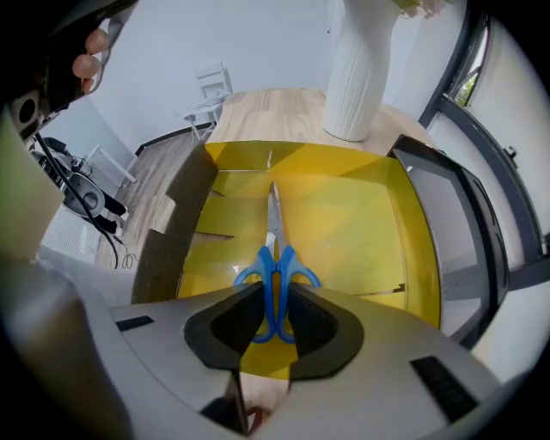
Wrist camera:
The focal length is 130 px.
Q1. Give the pixel coordinates of an open yellow box. Write null for anything that's not in the picture.
A1. (x=352, y=215)

